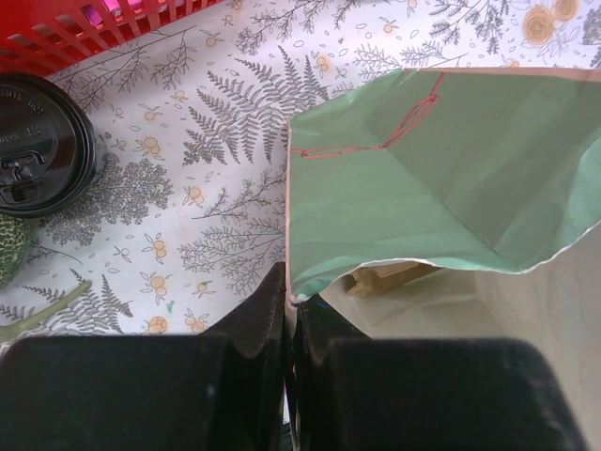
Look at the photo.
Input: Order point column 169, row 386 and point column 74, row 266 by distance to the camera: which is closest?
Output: point column 169, row 386
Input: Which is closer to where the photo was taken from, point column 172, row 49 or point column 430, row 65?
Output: point column 172, row 49
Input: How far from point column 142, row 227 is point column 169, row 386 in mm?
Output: 343 mm
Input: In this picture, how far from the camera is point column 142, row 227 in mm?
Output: 347 mm
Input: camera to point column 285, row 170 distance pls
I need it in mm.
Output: 367 mm
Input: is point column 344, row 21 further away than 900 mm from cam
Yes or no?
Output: no
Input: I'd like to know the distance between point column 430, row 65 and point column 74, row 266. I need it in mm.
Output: 407 mm
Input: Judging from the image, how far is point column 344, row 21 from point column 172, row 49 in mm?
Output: 167 mm
